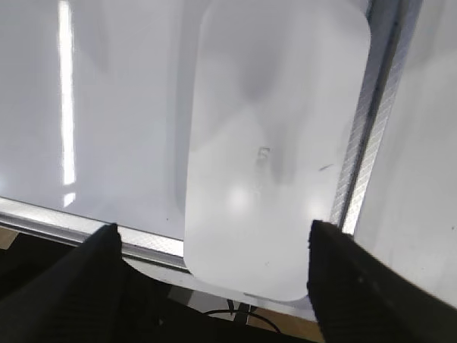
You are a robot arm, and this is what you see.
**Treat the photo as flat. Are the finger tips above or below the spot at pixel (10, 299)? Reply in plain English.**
The finger tips appear above the spot at pixel (10, 299) in the photo.

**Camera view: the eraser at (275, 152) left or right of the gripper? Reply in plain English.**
Relative to the gripper, the eraser at (275, 152) is on the right.

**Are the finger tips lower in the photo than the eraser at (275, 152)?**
Yes.

